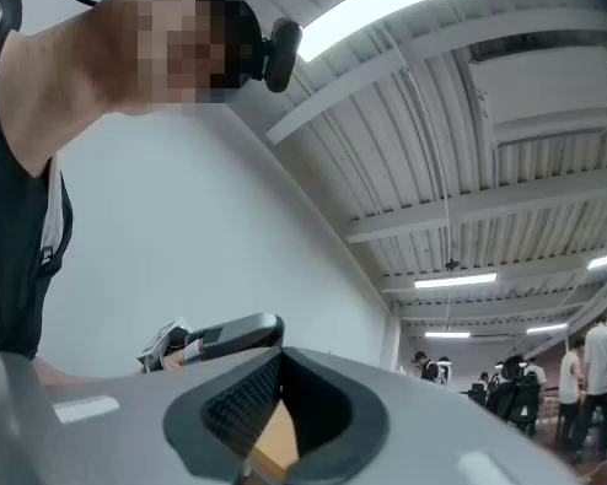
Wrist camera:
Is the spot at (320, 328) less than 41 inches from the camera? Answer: no
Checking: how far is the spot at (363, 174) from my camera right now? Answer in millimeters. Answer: Depth: 2139 millimeters.
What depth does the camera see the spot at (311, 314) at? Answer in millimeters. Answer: The camera is 1982 millimeters from the spot at (311, 314).
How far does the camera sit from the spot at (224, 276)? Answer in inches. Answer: Roughly 50.6 inches.
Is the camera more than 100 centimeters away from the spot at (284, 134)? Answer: yes
